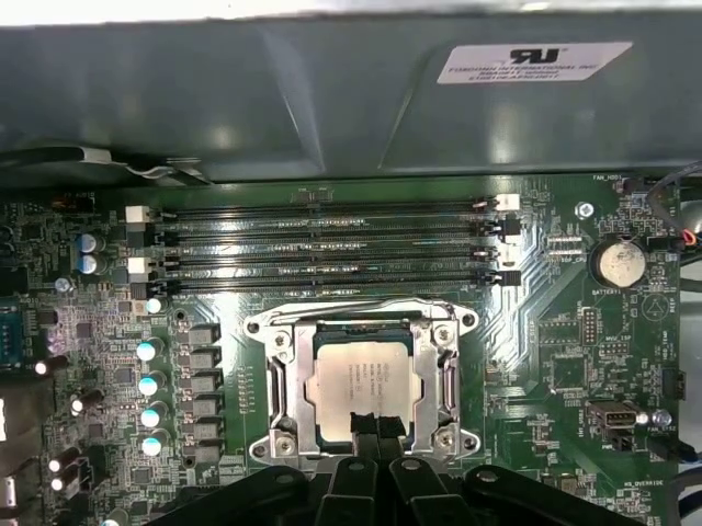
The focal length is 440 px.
What depth would a depth sensor at the camera report for the cpu at (362, 376) in centimetres? A rough figure will do. Write numbers in words. Nineteen centimetres.
How far apart are the cpu at (362, 376) and the green motherboard at (548, 330) in real space, point to point in centimetres? A rough figure will do. Write numbers in words. Nine centimetres.
I'm wondering how far the case wall at (330, 99) is from point (111, 68). Answer in centimetres. A rough figure will do. Write numbers in words. Four centimetres.
Pick the farther one: the green motherboard at (548, 330) or the case wall at (330, 99). The green motherboard.
distance camera point (228, 309)
Answer in centimetres. A rough figure will do. Write numbers in words. Nineteen centimetres.
I'd like the distance from the camera to point (640, 164). Answer in centimetres. A rough figure will do. Write numbers in words. Eighteen centimetres.
